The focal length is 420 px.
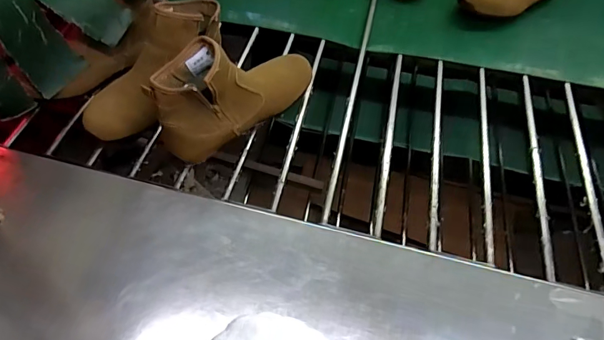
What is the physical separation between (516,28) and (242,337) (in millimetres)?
814

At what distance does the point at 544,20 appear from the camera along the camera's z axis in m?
0.886

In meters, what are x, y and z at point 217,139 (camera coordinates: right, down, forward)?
(-0.120, -0.042, 0.571)

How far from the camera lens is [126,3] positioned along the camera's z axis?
86.0cm

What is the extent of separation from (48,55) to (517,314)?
2.806ft

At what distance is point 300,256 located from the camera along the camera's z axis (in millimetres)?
495

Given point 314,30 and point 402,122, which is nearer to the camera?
point 314,30

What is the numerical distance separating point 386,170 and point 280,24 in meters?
0.371

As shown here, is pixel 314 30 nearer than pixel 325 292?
No

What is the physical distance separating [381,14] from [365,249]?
21.11 inches

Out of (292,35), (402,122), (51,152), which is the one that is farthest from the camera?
(402,122)

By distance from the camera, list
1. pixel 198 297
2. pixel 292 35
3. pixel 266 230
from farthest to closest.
pixel 292 35 > pixel 266 230 > pixel 198 297

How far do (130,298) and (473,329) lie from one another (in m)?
0.368

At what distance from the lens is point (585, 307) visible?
49.5cm

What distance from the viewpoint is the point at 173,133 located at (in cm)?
53.6

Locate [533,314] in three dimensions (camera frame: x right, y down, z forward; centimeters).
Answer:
(24.4, 15.4, 49.1)

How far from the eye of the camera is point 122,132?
579 mm

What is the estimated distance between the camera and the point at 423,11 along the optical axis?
871mm

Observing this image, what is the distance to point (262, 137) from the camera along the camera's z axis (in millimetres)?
961

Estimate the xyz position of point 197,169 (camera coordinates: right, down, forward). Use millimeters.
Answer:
(-216, -2, 834)

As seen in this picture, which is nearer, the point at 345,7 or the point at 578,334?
the point at 578,334

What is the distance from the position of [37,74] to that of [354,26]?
620mm

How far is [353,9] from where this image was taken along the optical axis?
0.862 meters
